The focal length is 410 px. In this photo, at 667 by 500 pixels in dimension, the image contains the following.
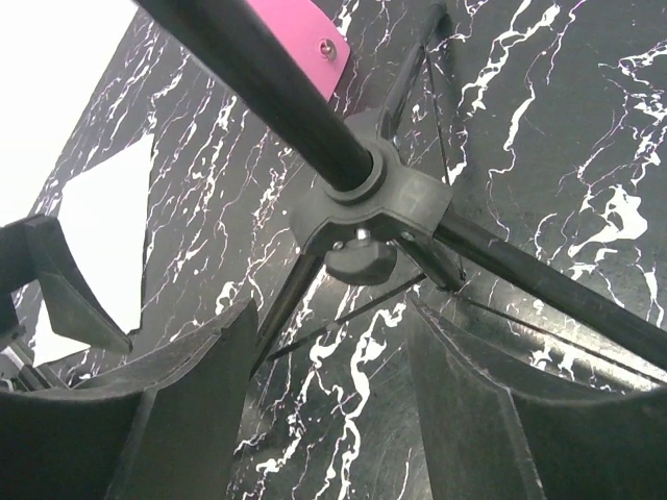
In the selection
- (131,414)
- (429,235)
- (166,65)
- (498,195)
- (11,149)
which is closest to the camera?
(131,414)

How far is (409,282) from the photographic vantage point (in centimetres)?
32.9

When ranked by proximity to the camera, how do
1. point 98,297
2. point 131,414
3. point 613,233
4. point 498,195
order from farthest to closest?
1. point 98,297
2. point 498,195
3. point 613,233
4. point 131,414

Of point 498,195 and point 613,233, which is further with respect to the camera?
point 498,195

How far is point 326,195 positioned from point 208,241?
33.2cm

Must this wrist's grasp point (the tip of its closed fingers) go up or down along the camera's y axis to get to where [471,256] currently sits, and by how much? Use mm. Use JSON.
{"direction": "up", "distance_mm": 19}

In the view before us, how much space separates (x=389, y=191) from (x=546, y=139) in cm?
22.7

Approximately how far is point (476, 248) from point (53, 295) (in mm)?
318

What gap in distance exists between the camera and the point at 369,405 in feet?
1.028

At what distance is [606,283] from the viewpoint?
0.263 m

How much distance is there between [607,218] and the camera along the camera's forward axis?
27.5cm

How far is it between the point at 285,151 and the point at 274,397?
25.5cm

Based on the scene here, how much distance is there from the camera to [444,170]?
0.347 m

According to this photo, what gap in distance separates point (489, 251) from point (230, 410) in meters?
0.106

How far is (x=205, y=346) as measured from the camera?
0.096 m

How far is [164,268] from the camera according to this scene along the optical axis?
19.15 inches

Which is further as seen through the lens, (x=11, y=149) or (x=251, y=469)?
(x=11, y=149)

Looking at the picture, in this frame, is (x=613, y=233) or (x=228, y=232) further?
(x=228, y=232)

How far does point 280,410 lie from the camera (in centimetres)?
34.9

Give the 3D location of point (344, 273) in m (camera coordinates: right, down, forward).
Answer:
(0.004, 0.007, 0.152)

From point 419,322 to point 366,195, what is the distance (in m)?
0.052

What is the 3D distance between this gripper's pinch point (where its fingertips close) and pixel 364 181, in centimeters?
4.8

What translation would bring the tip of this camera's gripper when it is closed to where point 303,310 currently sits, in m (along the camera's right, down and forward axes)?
(-0.026, 0.032, 0.222)

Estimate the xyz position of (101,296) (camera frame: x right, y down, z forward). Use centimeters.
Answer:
(-30.3, 5.5, 52.8)

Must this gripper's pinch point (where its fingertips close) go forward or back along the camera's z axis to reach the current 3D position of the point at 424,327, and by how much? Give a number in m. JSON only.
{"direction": "back", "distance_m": 0.033}

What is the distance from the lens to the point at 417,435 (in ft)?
0.949

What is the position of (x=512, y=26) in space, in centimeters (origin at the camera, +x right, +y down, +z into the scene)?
(15.8, -20.2, 35.9)
